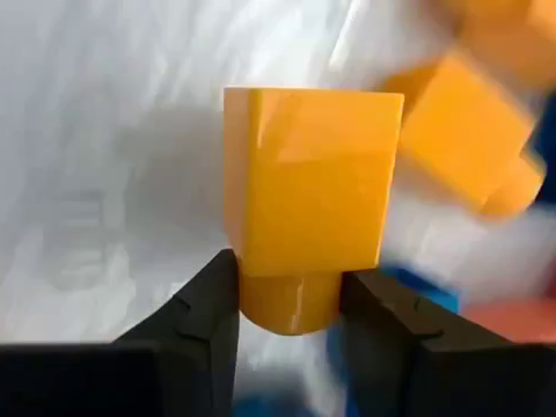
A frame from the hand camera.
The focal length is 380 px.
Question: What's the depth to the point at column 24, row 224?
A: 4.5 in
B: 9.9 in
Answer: A: 4.5 in

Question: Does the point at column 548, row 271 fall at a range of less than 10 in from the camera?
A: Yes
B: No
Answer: A: Yes

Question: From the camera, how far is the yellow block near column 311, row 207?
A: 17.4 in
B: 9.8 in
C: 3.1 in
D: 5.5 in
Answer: C: 3.1 in

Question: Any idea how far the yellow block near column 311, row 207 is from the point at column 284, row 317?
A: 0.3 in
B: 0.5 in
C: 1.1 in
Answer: C: 1.1 in

